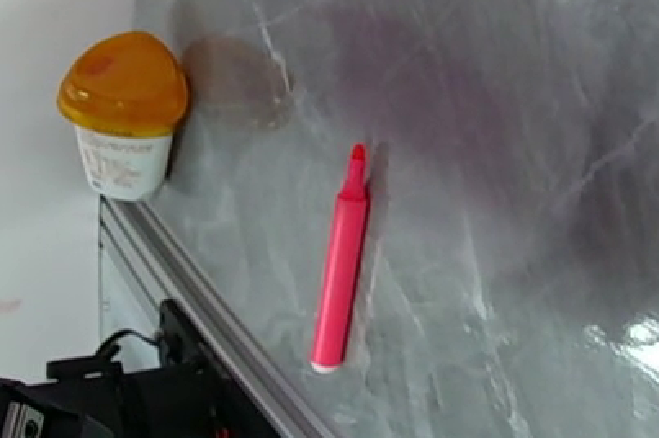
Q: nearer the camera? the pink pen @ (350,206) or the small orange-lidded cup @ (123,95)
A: The pink pen
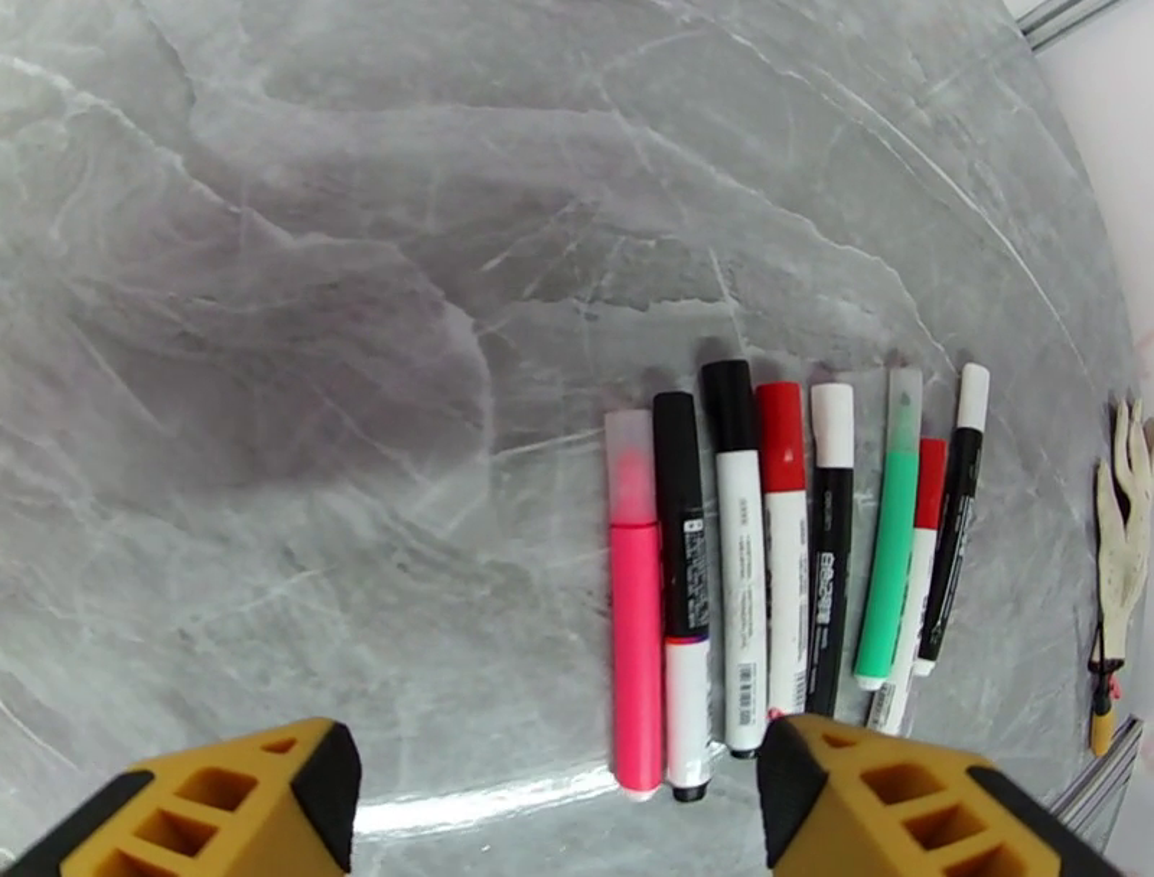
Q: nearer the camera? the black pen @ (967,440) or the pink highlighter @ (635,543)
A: The pink highlighter
